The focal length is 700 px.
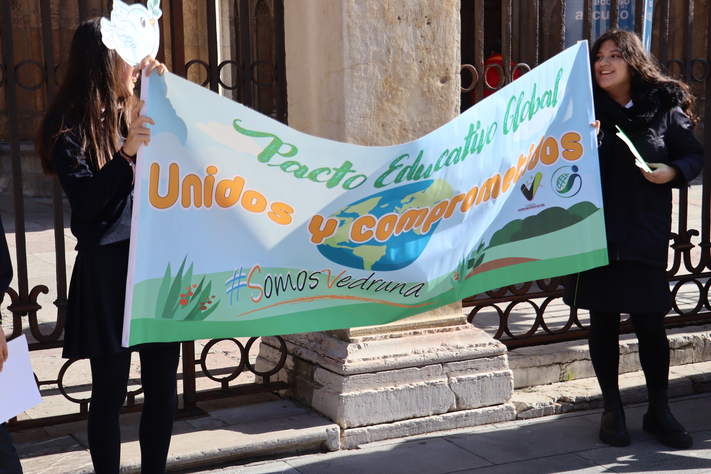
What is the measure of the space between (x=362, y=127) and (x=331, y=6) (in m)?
0.61

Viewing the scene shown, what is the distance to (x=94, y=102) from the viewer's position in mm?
2408

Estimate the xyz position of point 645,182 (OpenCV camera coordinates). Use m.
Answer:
(1.37, -0.26, 3.28)

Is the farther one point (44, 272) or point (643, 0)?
point (44, 272)

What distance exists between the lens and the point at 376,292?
2.91 metres

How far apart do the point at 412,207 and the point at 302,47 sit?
1199 millimetres

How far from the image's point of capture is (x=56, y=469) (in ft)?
9.65

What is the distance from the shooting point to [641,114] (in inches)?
131

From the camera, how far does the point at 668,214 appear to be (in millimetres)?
3361

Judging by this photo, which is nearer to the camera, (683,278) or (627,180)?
(627,180)

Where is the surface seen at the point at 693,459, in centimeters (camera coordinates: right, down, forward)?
(159, 105, 327)

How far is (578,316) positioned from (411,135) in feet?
8.27

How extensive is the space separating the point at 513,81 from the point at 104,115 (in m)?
1.76

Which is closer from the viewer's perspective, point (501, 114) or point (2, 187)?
point (501, 114)

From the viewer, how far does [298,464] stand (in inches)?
128

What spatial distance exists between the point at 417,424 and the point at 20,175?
2289 millimetres

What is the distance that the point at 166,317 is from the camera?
8.22ft

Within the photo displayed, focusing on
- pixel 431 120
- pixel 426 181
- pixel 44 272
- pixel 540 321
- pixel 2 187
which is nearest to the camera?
pixel 426 181

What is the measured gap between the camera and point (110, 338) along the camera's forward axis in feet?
7.87

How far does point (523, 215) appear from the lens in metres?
3.21

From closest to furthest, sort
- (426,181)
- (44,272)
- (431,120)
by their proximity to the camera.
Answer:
(426,181)
(431,120)
(44,272)

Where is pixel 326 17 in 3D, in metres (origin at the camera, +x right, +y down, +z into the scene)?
(-0.14, -1.08, 3.42)

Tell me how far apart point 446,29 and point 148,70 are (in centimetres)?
171
